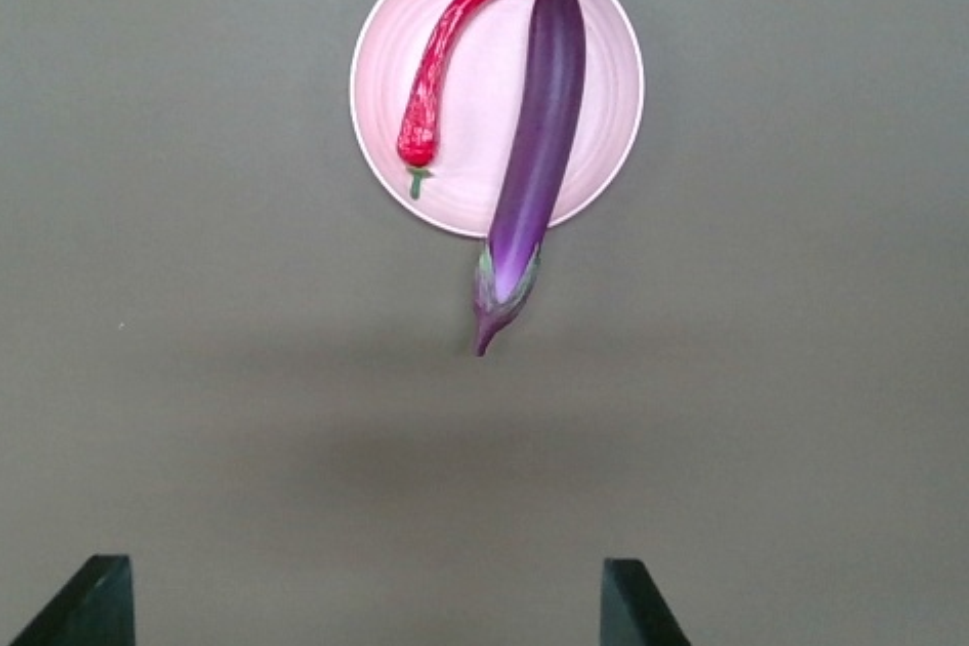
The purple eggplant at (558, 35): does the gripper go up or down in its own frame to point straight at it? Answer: up
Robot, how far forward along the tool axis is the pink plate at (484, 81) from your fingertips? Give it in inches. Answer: 15.7 inches
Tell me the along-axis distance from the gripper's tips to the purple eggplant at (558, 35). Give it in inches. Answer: 13.8 inches
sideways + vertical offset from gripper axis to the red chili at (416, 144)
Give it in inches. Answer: right 0.3 inches, then up 4.6 inches
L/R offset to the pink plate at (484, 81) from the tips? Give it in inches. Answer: right 2.1 inches
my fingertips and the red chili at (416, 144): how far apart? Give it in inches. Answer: 15.9 inches
